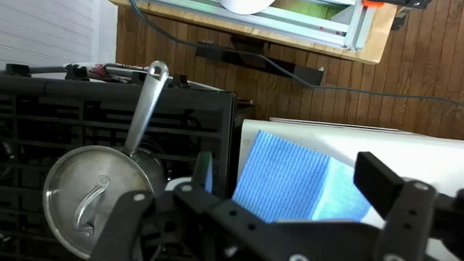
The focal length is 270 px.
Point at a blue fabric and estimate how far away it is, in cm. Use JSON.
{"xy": [295, 186], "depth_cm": 46.5}
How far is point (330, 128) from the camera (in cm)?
51.2
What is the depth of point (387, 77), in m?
1.305
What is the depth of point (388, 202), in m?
0.128
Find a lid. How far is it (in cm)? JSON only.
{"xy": [94, 174], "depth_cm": 42.1}
